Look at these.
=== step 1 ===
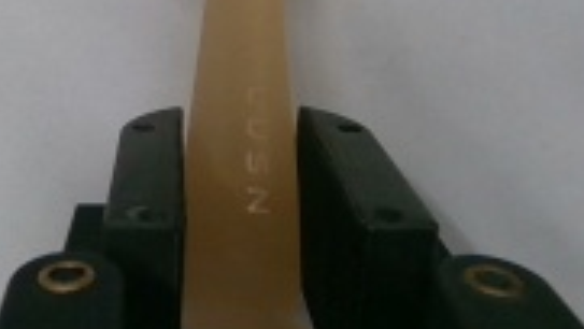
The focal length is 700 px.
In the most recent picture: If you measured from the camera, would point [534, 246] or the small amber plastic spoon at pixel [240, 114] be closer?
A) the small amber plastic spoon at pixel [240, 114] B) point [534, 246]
A)

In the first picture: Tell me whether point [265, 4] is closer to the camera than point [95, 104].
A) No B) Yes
B)

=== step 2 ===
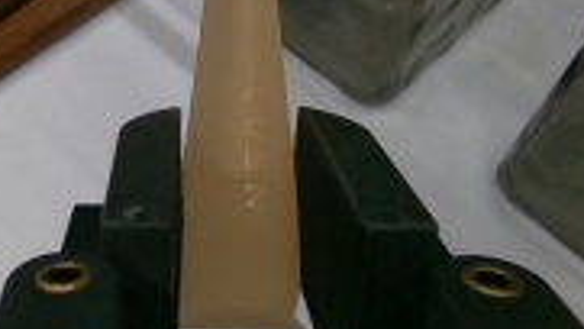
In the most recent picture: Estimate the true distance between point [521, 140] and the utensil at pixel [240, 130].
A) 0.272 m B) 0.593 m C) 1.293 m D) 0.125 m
D)

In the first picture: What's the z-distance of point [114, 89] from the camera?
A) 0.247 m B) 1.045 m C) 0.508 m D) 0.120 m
D)

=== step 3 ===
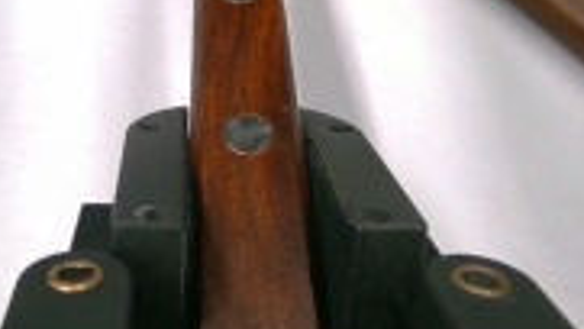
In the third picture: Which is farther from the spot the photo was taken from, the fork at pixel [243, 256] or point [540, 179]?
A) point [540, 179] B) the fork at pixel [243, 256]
A)

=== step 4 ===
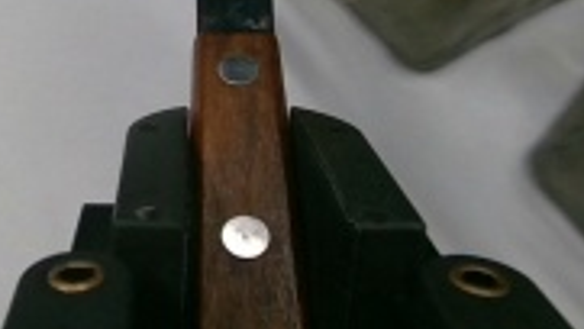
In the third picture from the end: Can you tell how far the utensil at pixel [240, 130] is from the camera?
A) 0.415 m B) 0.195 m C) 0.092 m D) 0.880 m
C)

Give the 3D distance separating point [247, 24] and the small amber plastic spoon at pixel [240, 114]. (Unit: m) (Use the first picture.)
0.013 m

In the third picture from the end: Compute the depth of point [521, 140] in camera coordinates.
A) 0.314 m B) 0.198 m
B)

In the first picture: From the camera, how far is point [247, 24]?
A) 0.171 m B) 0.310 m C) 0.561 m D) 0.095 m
D)

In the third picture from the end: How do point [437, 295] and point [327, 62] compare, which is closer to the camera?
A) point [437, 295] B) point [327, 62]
A)

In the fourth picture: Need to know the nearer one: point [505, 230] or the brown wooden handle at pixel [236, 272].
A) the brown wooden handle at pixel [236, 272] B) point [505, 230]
A)

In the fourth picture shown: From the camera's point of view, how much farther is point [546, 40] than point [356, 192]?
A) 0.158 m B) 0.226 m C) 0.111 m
A)

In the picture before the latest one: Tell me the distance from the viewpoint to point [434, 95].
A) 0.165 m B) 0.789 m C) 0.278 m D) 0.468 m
A)

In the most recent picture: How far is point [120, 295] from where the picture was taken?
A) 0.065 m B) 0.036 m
A)

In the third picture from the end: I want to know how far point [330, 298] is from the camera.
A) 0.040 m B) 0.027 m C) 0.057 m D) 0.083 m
D)

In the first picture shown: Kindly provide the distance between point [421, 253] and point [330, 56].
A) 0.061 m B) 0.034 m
A)

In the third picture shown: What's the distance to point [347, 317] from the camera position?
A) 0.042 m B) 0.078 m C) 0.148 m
B)

